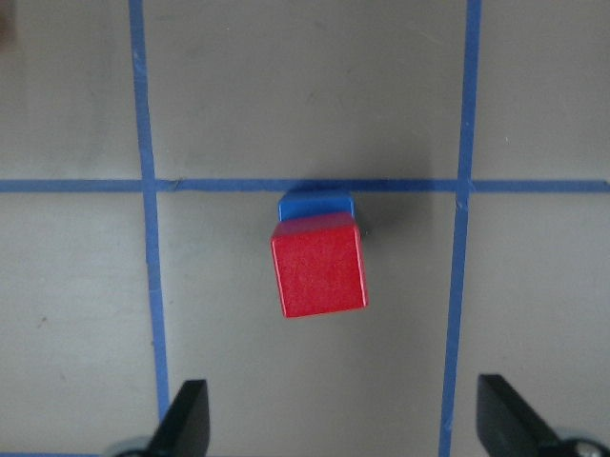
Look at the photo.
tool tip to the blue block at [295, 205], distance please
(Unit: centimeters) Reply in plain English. roughly 15.1 cm
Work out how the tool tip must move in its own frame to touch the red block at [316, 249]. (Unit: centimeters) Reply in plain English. 0.6 cm left, 3.5 cm up and 9.5 cm forward from the fingertips.
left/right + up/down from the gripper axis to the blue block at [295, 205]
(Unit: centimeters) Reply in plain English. The sideways and vertical offset from the gripper's axis to the blue block at [295, 205] is 1.9 cm left and 5.8 cm up.
